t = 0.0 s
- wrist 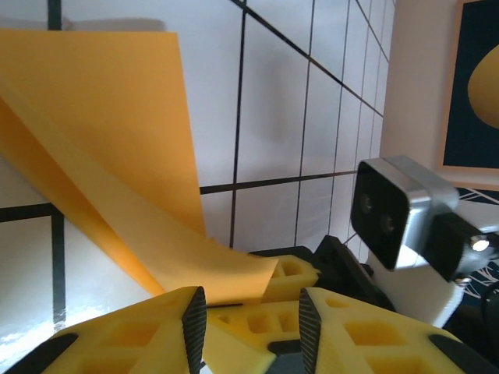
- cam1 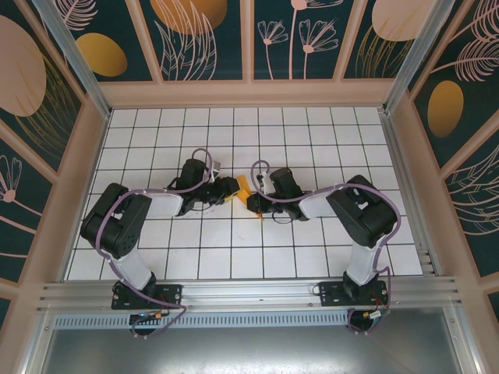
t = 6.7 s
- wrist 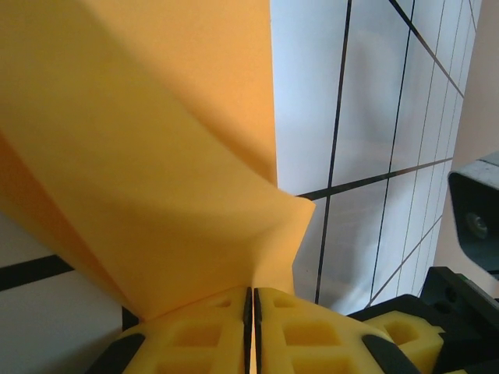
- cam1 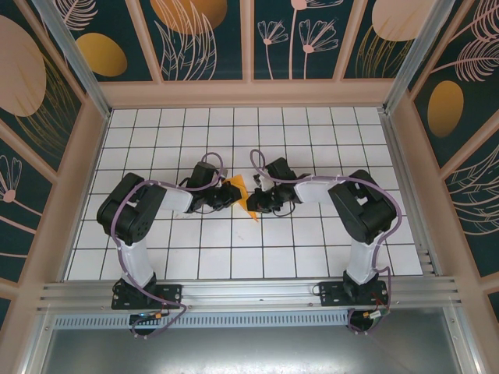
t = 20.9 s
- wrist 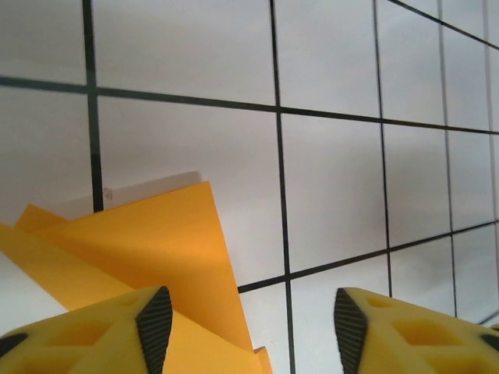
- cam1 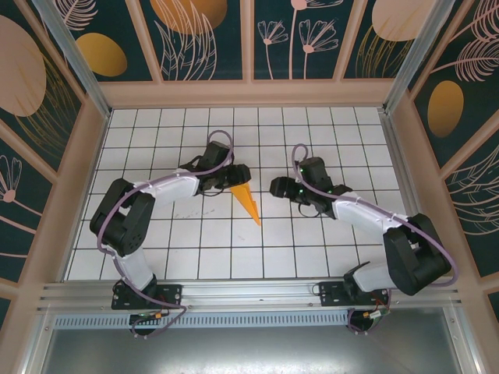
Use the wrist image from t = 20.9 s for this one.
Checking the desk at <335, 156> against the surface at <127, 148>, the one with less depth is the surface at <127, 148>.
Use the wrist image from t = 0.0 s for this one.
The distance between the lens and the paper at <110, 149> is 11 centimetres.
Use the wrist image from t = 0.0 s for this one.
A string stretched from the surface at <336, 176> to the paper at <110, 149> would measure 29 centimetres.
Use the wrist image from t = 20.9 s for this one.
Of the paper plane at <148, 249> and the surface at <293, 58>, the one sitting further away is the surface at <293, 58>.
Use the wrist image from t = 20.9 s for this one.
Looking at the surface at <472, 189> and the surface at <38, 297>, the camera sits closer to the surface at <38, 297>.
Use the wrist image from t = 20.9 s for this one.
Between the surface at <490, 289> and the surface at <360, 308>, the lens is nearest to the surface at <360, 308>.
